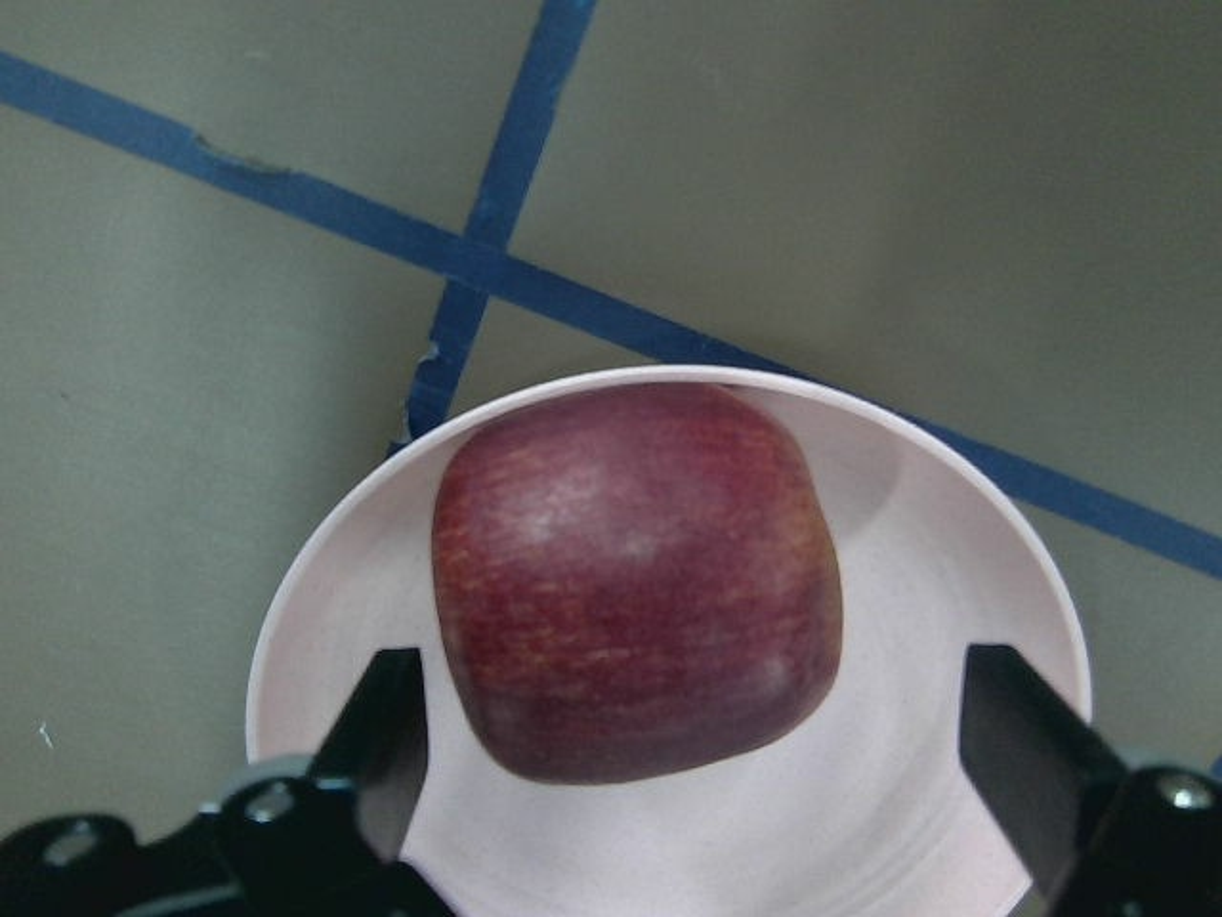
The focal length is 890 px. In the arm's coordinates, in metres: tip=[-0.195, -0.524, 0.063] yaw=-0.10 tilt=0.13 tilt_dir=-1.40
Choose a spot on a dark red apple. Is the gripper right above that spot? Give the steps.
Dark red apple: at (638, 577)
Spot straight below the gripper: (690, 671)
Offset right in the image ≈ -0.010 m
Offset up in the image ≈ 0.027 m
Image right, in the arm's axes = (cos(yaw), sin(yaw)) = (cos(-0.10), sin(-0.10)) = (0.995, -0.100)
Image up, in the arm's axes = (-sin(yaw), cos(yaw)) = (0.100, 0.995)
Move = offset right × image right + offset up × image up = -0.010 × (0.995, -0.100) + 0.027 × (0.100, 0.995) = (-0.007, 0.028) m
Target = tip + move = (-0.195, -0.524) + (-0.007, 0.028) = (-0.202, -0.496) m
Distance to move = √((-0.007)² + 0.028²) = 0.029 m
Lined up (within 0.02 m)? 0.029 ≥ 0.02, so no
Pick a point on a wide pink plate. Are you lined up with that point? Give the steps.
Wide pink plate: at (854, 816)
Spot straight below the gripper: (690, 671)
Offset right in the image ≈ 0.050 m
Offset up in the image ≈ -0.083 m
Image right, in the arm's axes = (cos(yaw), sin(yaw)) = (cos(-0.10), sin(-0.10)) = (0.995, -0.100)
Image up, in the arm's axes = (-sin(yaw), cos(yaw)) = (0.100, 0.995)
Move = offset right × image right + offset up × image up = 0.050 × (0.995, -0.100) + (-0.083) × (0.100, 0.995) = (0.041, -0.088) m
Target = tip + move = (-0.195, -0.524) + (0.041, -0.088) = (-0.154, -0.612) m
Distance to move = √(0.041² + (-0.088)²) = 0.097 m
Lined up (within 0.02 m)? 0.097 ≥ 0.02, so no
